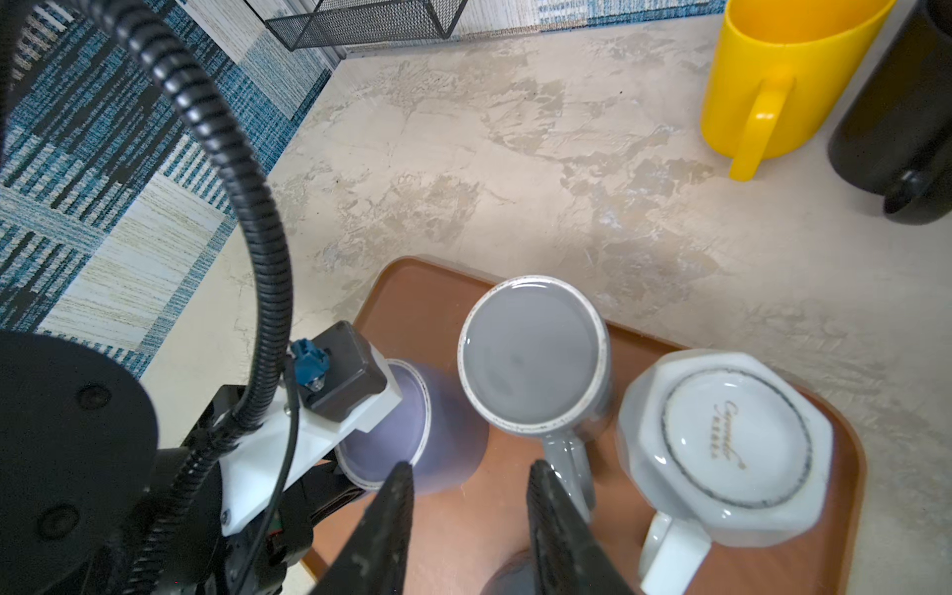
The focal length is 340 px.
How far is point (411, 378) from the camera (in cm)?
21.6
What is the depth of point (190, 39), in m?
0.509
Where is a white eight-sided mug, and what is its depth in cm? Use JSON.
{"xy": [721, 443], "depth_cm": 12.6}
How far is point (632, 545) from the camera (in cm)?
21.0
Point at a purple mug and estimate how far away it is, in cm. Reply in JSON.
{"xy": [443, 428], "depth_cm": 21.6}
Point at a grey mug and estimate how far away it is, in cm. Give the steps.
Location: (533, 355)
Edges: (511, 433), (609, 337)
Size in the image = √((609 - 511)² + (433 - 337)²) = 137 px
True size ≈ 6.1 cm
Distance from the camera = focal length × true size / size in the image = 340 × 6.1 / 137 = 15.1 cm
